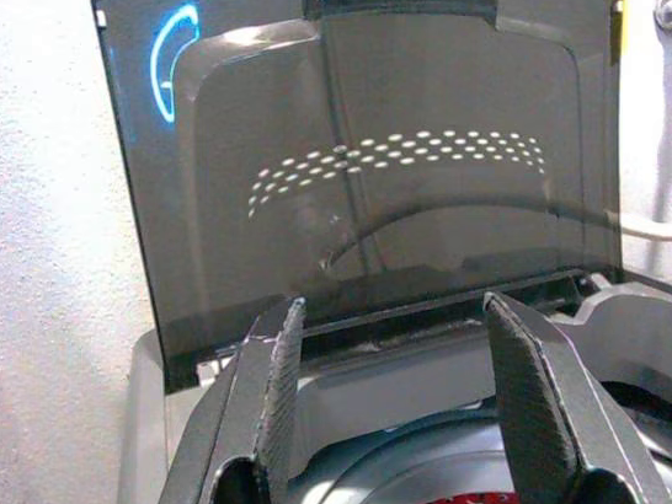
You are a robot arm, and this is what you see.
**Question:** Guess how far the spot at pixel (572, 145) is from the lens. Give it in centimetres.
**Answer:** roughly 45.4 cm

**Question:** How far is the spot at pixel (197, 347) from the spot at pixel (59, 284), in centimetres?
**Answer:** roughly 21.3 cm

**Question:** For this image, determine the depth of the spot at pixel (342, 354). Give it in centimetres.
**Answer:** roughly 40.6 cm

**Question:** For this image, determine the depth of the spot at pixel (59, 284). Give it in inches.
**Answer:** roughly 19.4 in

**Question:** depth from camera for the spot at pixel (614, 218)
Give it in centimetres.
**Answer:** roughly 48.0 cm

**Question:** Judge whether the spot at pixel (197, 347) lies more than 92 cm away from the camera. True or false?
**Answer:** false

